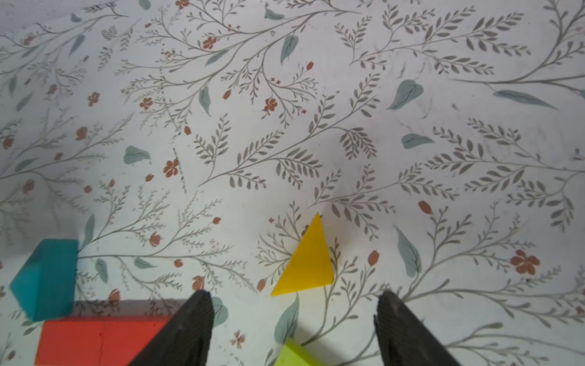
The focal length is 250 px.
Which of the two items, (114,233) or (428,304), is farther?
(114,233)

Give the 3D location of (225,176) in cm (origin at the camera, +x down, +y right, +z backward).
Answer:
(-0.6, -6.0, -22.0)

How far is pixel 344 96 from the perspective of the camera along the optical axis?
0.698 ft

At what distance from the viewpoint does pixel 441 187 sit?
180 millimetres

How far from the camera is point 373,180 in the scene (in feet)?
0.628

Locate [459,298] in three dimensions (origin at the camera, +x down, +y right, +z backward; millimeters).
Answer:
(69, 108, -163)

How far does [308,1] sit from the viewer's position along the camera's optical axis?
24.5cm

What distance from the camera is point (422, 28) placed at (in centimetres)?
21.1

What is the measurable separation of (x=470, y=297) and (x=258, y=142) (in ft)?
0.614

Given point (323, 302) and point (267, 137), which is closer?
point (323, 302)

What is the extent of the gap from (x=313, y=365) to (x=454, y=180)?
5.98 inches

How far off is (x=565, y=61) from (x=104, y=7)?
0.495 meters

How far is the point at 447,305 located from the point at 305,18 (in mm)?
258

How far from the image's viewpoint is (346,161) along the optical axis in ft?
0.654

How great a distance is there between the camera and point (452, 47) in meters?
0.202

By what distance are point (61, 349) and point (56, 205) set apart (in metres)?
0.128

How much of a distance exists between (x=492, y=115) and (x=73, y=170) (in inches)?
15.45

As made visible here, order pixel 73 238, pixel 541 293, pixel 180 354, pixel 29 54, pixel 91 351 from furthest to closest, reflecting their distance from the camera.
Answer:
pixel 29 54, pixel 73 238, pixel 91 351, pixel 541 293, pixel 180 354

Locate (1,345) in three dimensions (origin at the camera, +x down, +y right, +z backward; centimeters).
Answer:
(13.4, -26.0, -23.0)

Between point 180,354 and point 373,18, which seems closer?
point 180,354

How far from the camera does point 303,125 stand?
0.215m

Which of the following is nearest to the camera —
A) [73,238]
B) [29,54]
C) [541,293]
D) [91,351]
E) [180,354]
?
[180,354]

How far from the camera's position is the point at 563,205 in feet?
0.530
